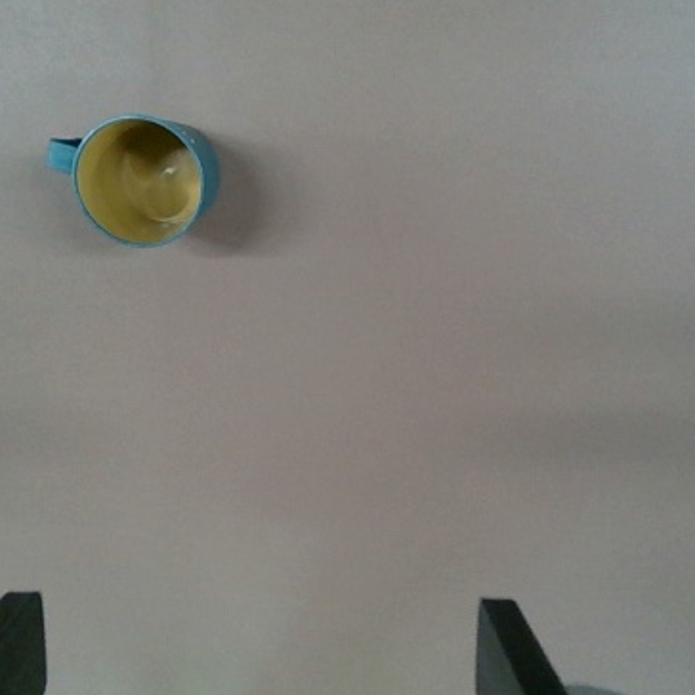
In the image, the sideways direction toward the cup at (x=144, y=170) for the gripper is left.
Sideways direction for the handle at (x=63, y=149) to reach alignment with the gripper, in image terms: right.
